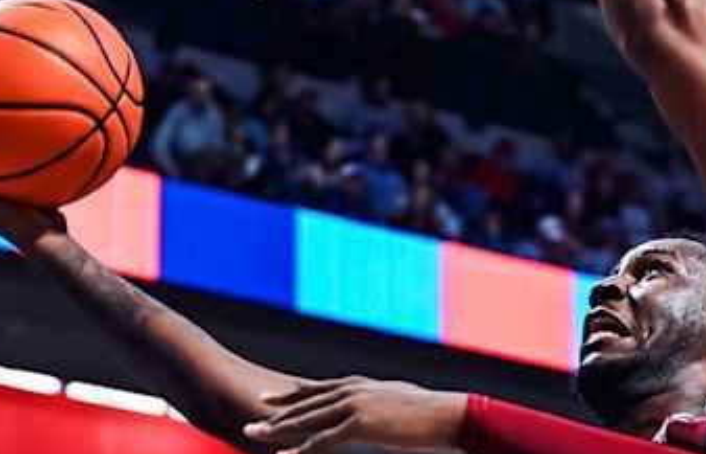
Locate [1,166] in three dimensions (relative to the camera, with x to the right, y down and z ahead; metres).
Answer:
(-0.41, -0.07, 3.67)

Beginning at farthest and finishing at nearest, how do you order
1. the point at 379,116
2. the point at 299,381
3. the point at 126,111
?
the point at 379,116 > the point at 126,111 > the point at 299,381

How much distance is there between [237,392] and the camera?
11.7 feet

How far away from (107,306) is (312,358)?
12159 millimetres

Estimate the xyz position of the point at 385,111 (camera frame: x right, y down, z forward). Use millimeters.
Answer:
(179, -637, 17478)

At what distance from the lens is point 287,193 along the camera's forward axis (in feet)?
50.1

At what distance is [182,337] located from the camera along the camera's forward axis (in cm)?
363

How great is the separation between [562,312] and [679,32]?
12536 millimetres

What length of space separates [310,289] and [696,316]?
36.6ft

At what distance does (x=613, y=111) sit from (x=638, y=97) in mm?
621

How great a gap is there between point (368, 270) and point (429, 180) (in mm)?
1599

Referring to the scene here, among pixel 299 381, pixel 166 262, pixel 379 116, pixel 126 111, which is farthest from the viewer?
pixel 379 116

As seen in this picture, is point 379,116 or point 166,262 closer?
point 166,262

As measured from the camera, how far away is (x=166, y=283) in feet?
47.0

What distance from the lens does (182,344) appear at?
11.9 feet

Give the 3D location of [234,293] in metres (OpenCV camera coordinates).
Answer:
(-0.54, 0.31, 14.58)

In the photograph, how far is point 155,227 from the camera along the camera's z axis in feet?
46.8

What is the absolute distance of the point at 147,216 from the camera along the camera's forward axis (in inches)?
560

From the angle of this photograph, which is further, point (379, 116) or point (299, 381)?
point (379, 116)

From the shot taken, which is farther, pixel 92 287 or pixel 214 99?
pixel 214 99

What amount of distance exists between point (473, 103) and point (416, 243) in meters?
3.61

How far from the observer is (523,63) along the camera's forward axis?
19.4 m

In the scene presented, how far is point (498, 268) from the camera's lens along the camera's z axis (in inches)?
605
